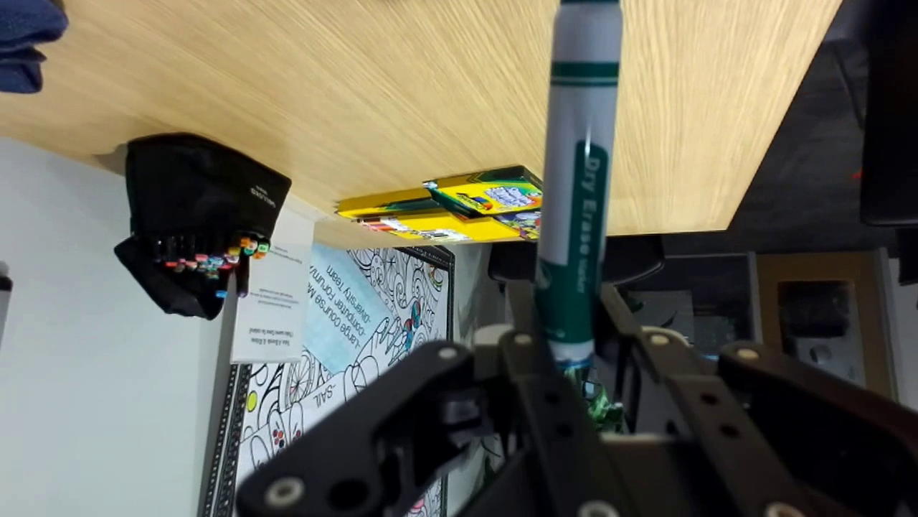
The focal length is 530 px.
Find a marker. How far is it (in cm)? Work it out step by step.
Location: (579, 171)
Edges: (543, 186), (608, 191)
Size in pixels = √((608 − 543)² + (191 − 186)²) = 65 px
Actual size ≈ 1.7 cm
Distance = focal length × actual size ÷ size in pixels = 530 × 1.7 ÷ 65 = 13.9 cm
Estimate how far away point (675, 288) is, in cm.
468.2
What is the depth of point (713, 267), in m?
4.60
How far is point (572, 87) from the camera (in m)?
0.13
